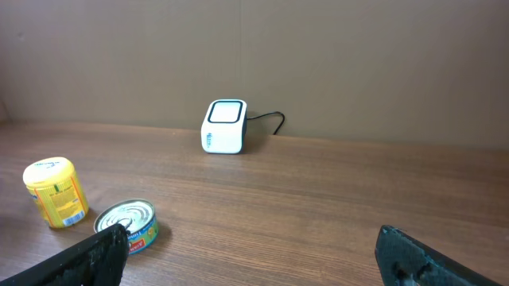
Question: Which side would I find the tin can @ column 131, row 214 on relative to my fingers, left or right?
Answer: Left.

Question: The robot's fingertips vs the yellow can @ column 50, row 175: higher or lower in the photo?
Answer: Lower.

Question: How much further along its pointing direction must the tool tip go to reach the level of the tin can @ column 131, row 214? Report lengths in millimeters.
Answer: About 197 mm.

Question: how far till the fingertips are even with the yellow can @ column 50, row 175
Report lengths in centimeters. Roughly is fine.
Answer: About 21 cm.

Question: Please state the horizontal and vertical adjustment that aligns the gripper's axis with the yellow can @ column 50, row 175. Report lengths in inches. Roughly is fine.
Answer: 11 in to the left, then 4 in down.

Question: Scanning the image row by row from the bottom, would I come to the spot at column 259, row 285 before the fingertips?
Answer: Yes.

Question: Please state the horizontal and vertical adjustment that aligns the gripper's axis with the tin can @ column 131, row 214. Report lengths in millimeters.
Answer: 161 mm to the left, then 157 mm down.

